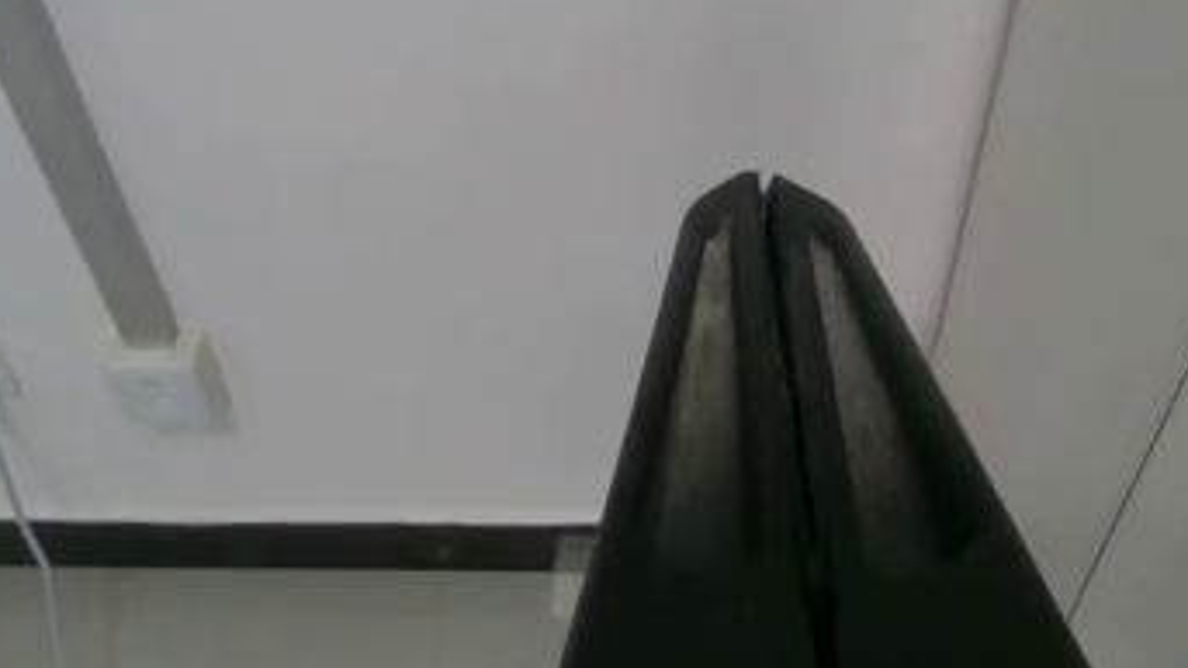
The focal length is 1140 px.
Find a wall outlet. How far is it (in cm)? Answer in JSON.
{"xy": [164, 382], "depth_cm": 77.6}
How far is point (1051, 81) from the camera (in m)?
0.541
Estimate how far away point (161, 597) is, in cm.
94.8
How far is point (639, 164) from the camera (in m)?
0.673
